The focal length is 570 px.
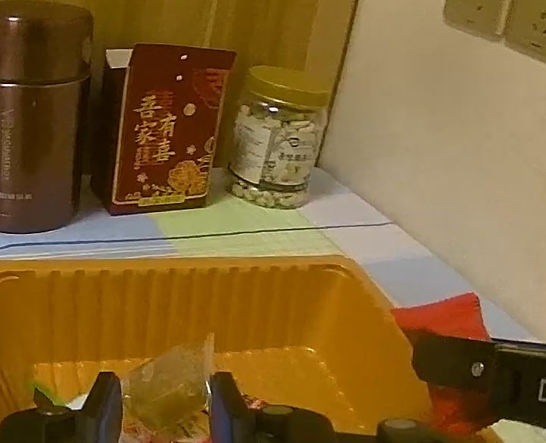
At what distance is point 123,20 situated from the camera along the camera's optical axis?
530 millimetres

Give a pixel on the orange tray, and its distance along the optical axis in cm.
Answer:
(160,300), 35.9 cm

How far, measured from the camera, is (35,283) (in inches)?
12.57

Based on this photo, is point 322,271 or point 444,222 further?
point 444,222

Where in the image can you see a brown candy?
(172, 387)

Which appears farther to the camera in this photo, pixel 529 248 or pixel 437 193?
pixel 437 193

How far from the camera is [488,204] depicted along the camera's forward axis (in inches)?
22.26

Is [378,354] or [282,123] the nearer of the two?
[378,354]

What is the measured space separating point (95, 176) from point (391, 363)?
0.342m

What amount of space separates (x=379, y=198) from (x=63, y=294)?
456 mm

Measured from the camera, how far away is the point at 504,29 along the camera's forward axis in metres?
0.521

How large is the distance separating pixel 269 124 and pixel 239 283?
0.249 m

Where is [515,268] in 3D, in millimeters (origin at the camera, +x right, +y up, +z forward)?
(250, -44, 542)

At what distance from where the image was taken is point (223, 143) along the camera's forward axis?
0.658m

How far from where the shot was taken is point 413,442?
91mm

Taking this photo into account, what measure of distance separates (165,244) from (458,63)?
0.365 m

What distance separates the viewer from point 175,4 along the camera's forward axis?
552mm

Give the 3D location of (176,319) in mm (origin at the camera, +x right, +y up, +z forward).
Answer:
(-63, -65, 367)

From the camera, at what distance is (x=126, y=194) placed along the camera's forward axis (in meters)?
0.520
